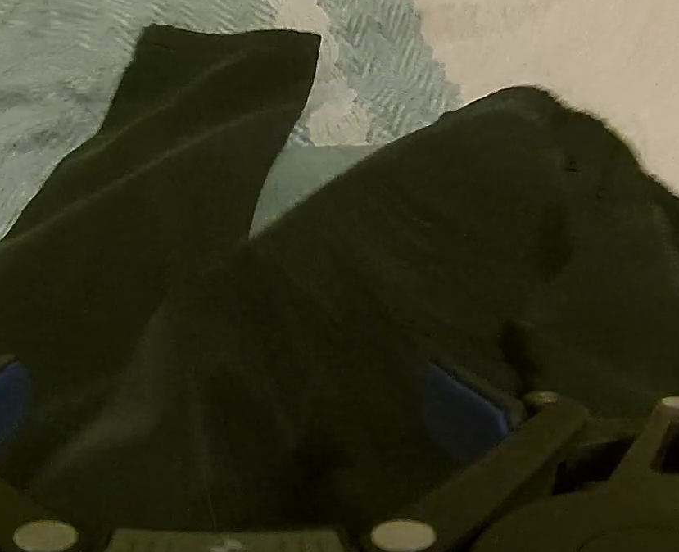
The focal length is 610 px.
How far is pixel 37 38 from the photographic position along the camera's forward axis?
392mm

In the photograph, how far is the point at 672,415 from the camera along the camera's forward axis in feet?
0.30

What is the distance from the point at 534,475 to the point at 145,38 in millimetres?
402

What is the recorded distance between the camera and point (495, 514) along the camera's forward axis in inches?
2.96

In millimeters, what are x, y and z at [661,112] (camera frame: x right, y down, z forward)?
(230, -108, 377)

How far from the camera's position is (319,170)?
1.164 ft

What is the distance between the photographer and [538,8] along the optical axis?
41.5 centimetres

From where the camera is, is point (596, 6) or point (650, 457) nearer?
point (650, 457)

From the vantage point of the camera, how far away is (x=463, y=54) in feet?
1.30

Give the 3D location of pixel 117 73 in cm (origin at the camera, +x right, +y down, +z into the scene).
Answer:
(-14.9, -13.8, 38.1)

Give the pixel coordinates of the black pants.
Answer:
[406, 269]

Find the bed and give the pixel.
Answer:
(611, 24)

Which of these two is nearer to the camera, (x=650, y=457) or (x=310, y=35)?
(x=650, y=457)

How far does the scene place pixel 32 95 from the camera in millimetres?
366

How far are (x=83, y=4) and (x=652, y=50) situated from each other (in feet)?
1.45

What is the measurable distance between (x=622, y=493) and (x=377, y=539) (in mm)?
35

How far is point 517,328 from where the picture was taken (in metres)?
0.23

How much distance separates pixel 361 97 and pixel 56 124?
0.20 meters
